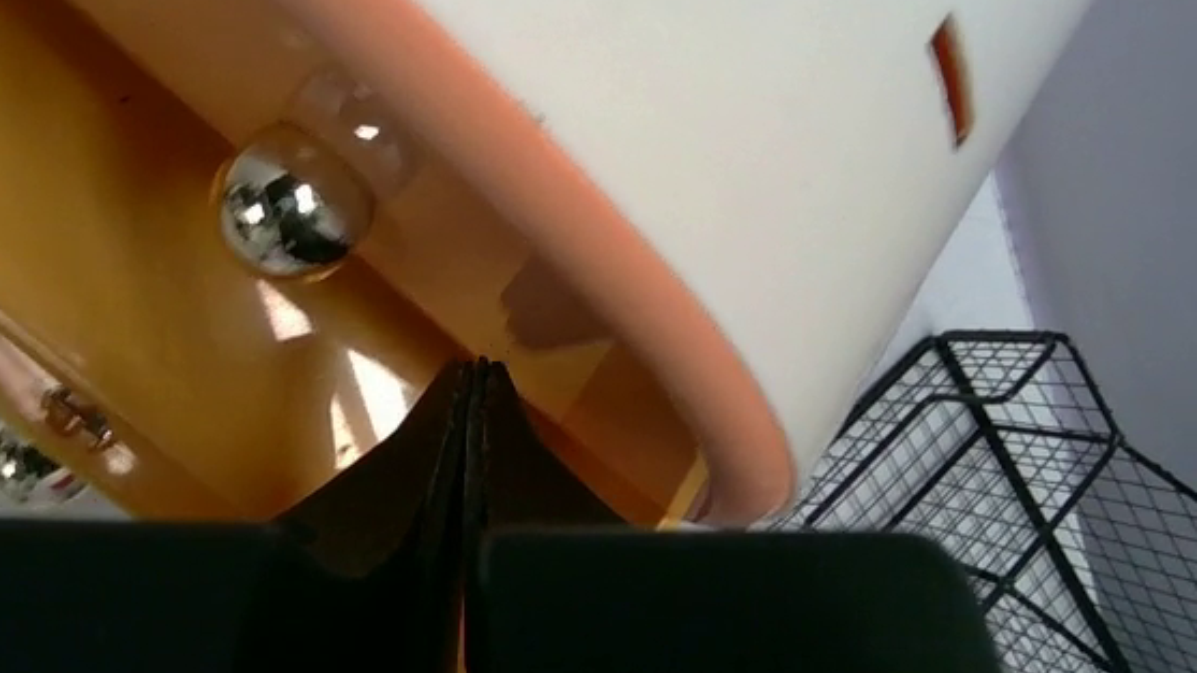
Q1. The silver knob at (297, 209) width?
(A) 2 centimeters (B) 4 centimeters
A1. A

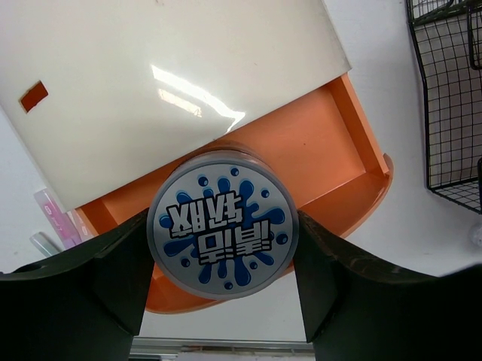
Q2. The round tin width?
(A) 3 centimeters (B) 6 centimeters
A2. B

